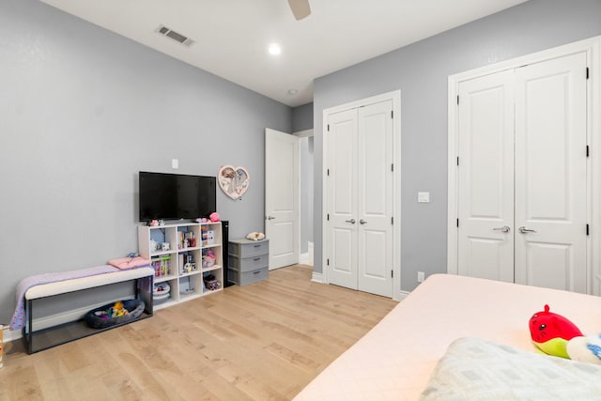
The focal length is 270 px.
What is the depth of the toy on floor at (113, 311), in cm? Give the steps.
Opposite edges: (95, 315), (123, 302)
True size ≈ 29.8 cm
Size in the image = √((123 − 95)² + (315 − 302)²) = 31 px
Depth = focal length × true size ÷ size in the image = 270 × 29.8 ÷ 31 = 259.5 cm
